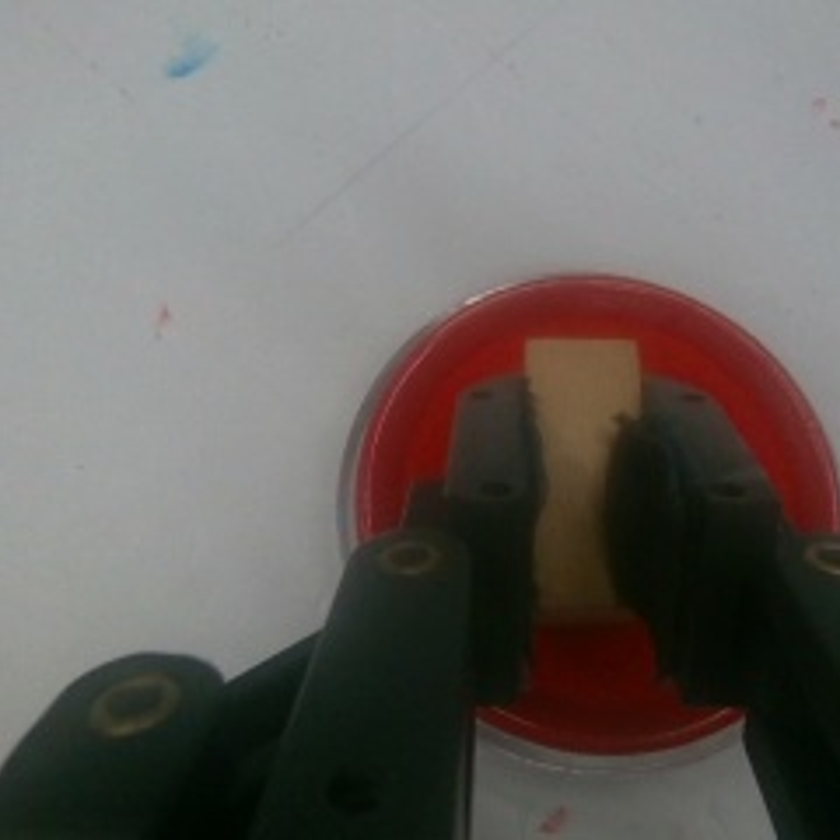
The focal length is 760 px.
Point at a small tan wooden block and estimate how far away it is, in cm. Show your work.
Position in the image: (582, 372)
Edge pixels: (582, 341), (582, 621)
Size in the image = 621 - 341 = 280 px
Real size ≈ 3.5 cm
Distance from the camera = focal length * real size / size in the image = 760 * 3.5 / 280 = 9.5 cm
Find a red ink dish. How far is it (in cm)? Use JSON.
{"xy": [596, 708], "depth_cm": 10.7}
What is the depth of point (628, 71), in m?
0.168
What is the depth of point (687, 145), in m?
0.163
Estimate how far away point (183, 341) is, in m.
0.138
